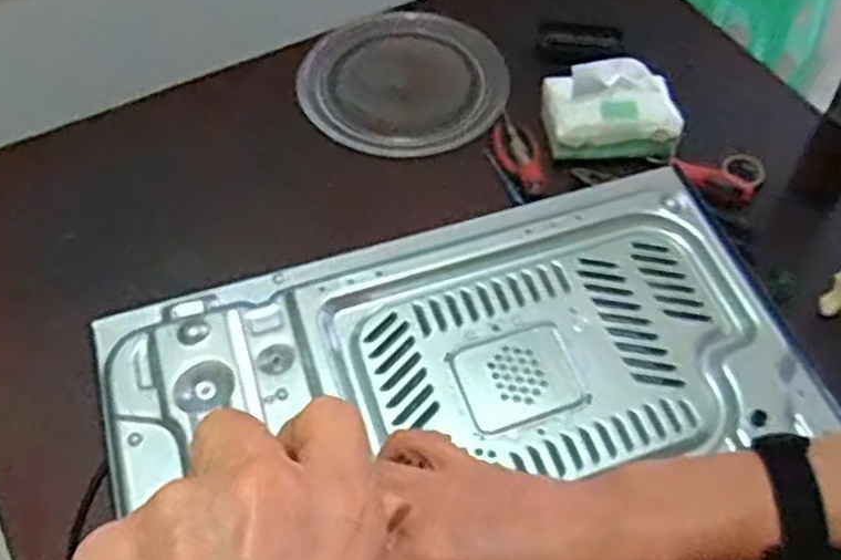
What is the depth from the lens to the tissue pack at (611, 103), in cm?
94.5
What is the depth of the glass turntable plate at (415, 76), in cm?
102.4
